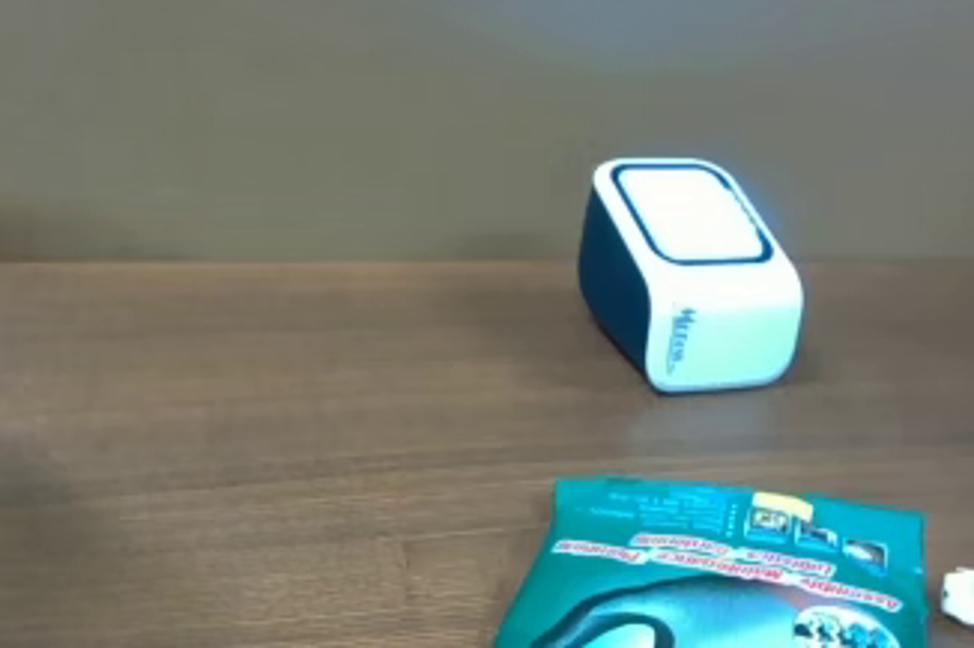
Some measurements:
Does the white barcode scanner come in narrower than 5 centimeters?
Nope.
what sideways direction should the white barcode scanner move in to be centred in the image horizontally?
Left.
